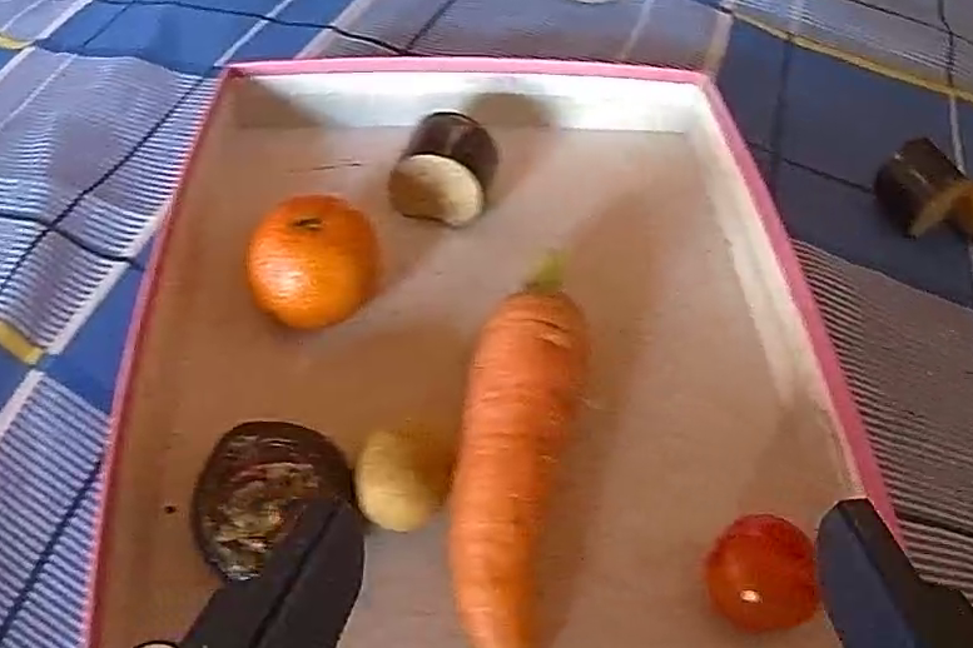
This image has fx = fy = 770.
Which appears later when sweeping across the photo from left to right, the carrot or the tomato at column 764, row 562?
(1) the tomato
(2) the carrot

1

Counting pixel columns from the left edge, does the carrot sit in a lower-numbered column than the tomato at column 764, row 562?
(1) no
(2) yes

2

